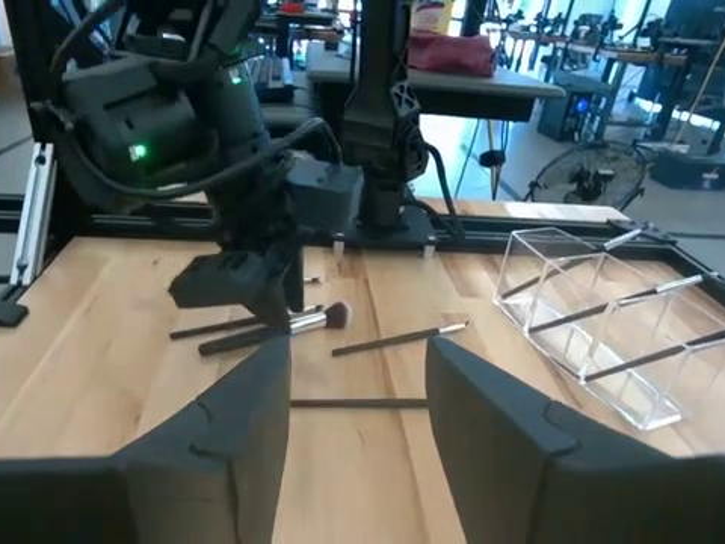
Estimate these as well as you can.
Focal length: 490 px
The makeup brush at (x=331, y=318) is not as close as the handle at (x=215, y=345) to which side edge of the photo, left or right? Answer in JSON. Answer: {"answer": "left"}
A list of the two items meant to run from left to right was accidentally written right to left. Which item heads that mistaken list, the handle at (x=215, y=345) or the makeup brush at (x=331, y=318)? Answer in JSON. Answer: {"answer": "the makeup brush"}
